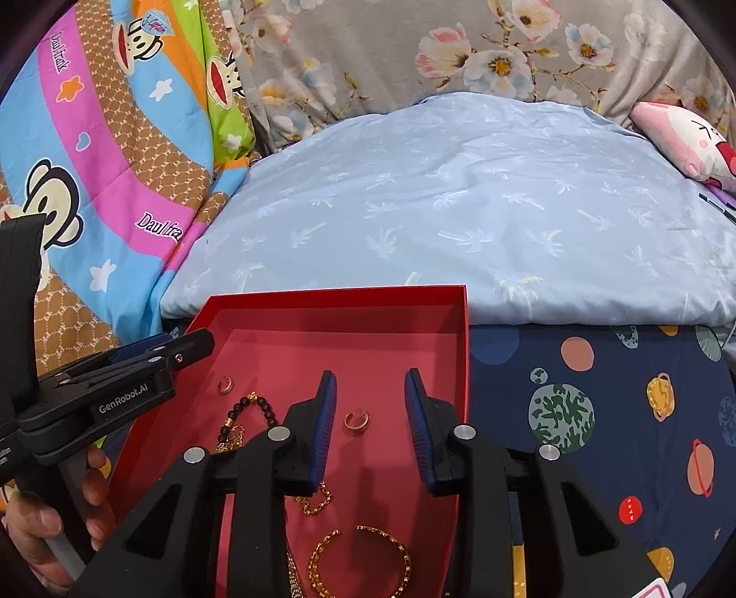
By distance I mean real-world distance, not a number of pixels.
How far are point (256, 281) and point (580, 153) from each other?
0.60 meters

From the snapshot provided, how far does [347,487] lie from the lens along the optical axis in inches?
5.99

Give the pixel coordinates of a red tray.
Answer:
(462, 350)

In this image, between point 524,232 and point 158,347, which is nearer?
point 158,347

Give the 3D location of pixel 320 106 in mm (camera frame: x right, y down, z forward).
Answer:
(-167, -688, 777)

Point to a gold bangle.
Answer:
(368, 561)

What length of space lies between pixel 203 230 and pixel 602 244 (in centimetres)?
56.2

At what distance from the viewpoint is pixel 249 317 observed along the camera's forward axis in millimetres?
258

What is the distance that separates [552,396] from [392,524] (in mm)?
130

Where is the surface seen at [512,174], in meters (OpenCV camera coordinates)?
(0.199, -0.190, 0.332)

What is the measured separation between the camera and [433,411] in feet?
0.29

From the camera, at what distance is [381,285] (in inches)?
9.01

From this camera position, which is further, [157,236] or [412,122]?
[412,122]

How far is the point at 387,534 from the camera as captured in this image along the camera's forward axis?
4.69 inches

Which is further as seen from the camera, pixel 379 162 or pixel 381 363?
pixel 379 162

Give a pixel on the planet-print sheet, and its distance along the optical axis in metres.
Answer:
(598, 414), 0.136 metres

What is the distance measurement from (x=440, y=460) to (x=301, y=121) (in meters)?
1.07

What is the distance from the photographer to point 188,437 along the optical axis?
0.649 feet

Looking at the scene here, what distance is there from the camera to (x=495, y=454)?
0.216ft

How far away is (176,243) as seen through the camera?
37.6 cm
